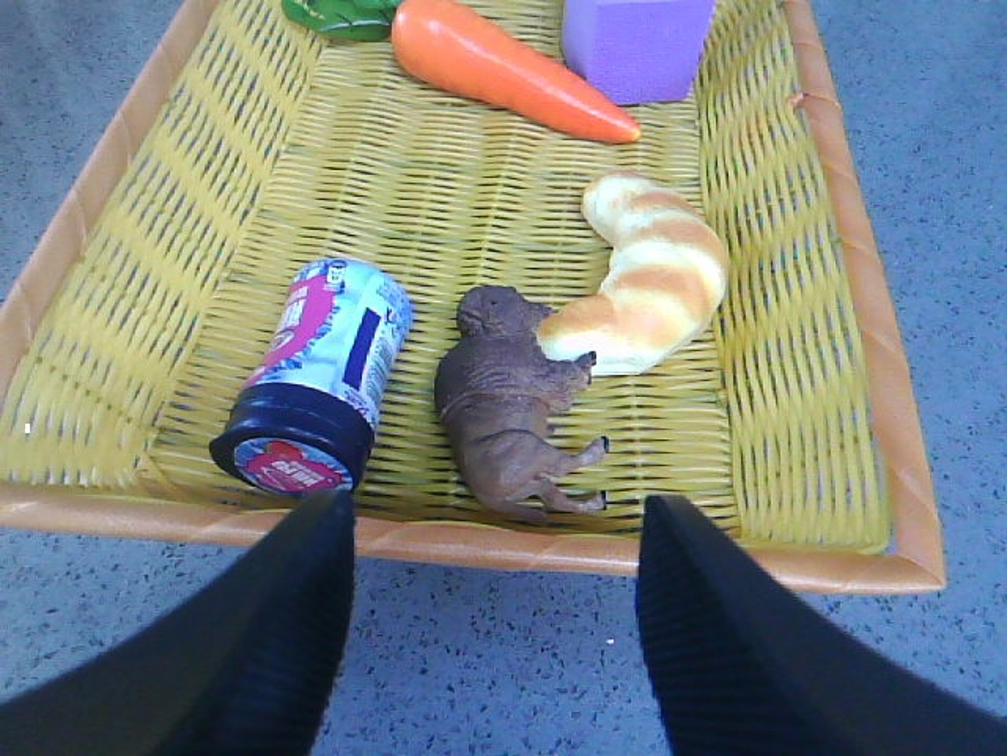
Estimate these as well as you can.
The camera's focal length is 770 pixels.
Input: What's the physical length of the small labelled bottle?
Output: 8.7 cm
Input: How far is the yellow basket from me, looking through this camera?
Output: 37.6 cm
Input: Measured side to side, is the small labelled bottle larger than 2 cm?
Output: yes
